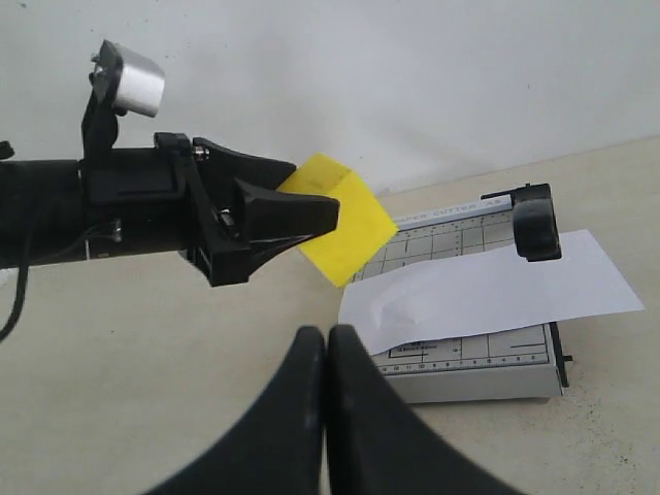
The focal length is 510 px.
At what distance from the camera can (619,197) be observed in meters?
0.53

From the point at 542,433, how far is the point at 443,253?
0.19m

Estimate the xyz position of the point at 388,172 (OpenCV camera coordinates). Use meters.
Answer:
(0.084, -0.075, 0.710)

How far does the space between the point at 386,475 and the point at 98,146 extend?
0.26 m

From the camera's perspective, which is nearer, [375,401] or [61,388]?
[375,401]

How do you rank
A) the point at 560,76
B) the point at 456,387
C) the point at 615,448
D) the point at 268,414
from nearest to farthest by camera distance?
the point at 268,414
the point at 615,448
the point at 456,387
the point at 560,76

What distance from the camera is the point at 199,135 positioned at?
75.0cm

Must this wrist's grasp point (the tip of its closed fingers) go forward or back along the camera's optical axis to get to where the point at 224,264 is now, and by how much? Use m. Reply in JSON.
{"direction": "forward", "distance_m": 0.160}

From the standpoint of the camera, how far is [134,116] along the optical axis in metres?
0.76

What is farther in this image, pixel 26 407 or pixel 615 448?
pixel 26 407

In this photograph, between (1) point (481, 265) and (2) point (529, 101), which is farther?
(2) point (529, 101)

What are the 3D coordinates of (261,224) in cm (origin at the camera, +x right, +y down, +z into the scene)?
(-3.7, -0.1, 28.4)

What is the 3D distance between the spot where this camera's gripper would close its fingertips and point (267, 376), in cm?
40.6

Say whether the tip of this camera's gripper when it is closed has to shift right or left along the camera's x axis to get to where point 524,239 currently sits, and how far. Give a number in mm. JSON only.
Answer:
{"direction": "right", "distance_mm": 91}

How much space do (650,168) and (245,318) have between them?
476mm

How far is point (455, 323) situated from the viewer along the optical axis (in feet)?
1.35

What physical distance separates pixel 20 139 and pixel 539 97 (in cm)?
78.9

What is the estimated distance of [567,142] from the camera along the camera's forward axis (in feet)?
2.05

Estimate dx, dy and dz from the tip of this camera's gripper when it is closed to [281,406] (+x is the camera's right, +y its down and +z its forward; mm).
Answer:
(-7, -3, -39)

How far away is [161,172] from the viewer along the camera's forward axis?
0.29m

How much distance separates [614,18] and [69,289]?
0.90 meters

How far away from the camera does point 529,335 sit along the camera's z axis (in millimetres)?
372

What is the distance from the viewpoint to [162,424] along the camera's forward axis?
19.96 inches

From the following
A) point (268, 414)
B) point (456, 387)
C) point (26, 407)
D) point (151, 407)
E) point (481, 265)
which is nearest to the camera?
point (268, 414)

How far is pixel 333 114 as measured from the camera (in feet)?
2.22

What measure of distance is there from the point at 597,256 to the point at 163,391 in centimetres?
44.7

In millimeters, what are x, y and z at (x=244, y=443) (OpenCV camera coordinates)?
(-12, 30, 71)
